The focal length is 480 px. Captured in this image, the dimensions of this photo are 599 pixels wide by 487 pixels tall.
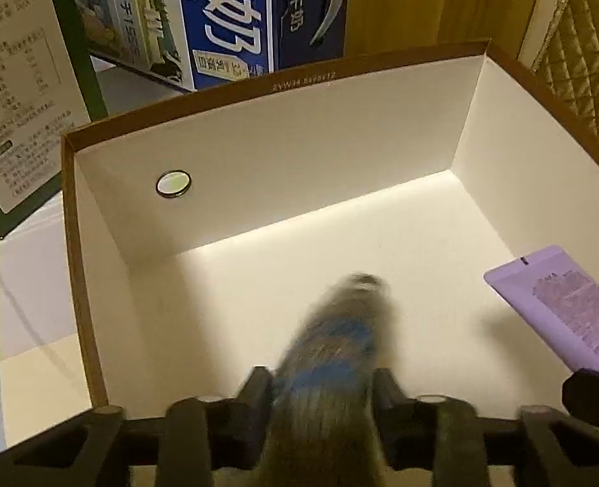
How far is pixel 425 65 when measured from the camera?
0.252 m

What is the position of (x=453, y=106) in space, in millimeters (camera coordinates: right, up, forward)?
(98, 89, 290)

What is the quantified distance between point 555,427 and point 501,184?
23.9 cm

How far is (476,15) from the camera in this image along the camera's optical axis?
0.599 meters

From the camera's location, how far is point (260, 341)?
26.7 centimetres

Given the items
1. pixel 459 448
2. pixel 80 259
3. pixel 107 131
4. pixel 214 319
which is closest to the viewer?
pixel 459 448

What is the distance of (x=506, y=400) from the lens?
24.5 centimetres

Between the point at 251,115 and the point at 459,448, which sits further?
the point at 251,115

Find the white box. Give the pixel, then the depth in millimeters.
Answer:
[273, 150], 262 millimeters

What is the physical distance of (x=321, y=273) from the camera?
29.3 cm

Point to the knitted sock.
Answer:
(330,355)

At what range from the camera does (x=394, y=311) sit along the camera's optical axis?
0.279 m

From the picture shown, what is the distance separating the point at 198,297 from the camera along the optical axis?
283 millimetres

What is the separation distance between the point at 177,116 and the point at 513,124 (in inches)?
7.56

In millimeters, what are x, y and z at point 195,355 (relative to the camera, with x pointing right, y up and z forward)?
(-59, -63, 261)

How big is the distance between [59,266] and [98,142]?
0.129m

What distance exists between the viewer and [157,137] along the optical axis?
0.735 ft

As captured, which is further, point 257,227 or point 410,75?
point 257,227

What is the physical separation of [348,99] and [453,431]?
20.5cm
